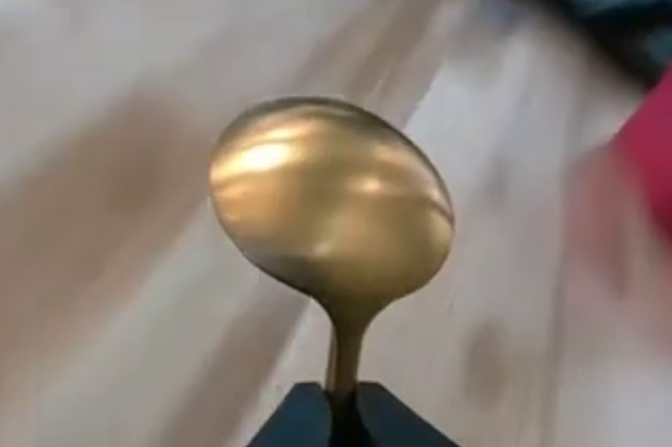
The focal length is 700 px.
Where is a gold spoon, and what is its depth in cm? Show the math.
Position in the image: (330, 195)
Edge pixels: (278, 281), (445, 191)
Size in pixels = √((445 - 278)² + (281 - 191)²) = 190 px
Actual size ≈ 2.7 cm
Depth = focal length × actual size / size in pixels = 700 × 2.7 / 190 = 9.9 cm
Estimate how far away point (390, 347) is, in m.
0.217
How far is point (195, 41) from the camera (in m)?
0.260
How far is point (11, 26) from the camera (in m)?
0.214
